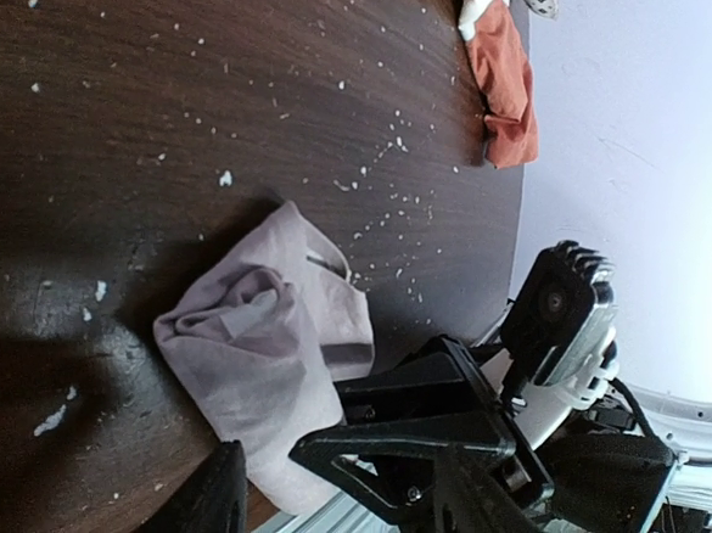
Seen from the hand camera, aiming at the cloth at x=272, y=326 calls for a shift up.
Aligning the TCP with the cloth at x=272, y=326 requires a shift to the left.
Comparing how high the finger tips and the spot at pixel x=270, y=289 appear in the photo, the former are lower.
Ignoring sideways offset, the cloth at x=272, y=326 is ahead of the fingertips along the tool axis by 1.2 inches.
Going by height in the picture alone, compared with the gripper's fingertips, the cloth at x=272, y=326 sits higher.
